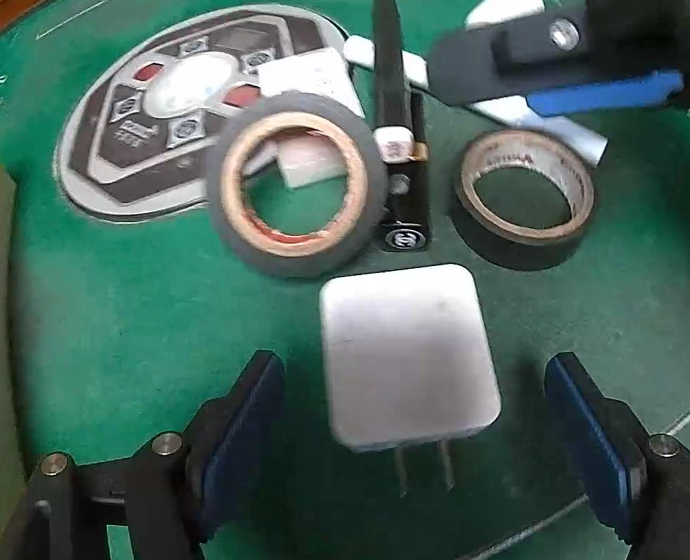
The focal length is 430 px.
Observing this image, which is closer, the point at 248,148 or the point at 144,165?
the point at 248,148

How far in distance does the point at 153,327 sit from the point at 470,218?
0.13 metres

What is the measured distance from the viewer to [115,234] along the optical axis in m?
0.19

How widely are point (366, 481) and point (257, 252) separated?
0.09m

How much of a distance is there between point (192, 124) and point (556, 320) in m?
0.20

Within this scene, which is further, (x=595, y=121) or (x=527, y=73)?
(x=595, y=121)

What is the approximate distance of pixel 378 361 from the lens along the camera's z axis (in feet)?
0.40

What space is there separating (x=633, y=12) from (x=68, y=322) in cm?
22.1

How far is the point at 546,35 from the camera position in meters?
0.07

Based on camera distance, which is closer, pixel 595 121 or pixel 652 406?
pixel 652 406

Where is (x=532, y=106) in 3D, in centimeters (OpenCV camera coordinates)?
(7.4, -7.0, 15.0)

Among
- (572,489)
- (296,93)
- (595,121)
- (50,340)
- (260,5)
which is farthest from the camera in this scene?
(260,5)

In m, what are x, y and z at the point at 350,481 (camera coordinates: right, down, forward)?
(0.000, 0.065, 0.129)

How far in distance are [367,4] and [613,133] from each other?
19.6cm

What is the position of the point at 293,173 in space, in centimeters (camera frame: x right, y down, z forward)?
(-2.2, -4.3, 17.1)

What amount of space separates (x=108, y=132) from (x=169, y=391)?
6.69 inches

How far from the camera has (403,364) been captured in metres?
0.12

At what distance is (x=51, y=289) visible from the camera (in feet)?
0.58

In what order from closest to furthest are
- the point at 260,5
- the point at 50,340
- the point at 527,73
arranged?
the point at 527,73, the point at 50,340, the point at 260,5

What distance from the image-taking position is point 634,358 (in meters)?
0.13

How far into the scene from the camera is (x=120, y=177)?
20.5 cm

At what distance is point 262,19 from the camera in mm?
266

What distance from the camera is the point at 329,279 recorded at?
0.16 metres
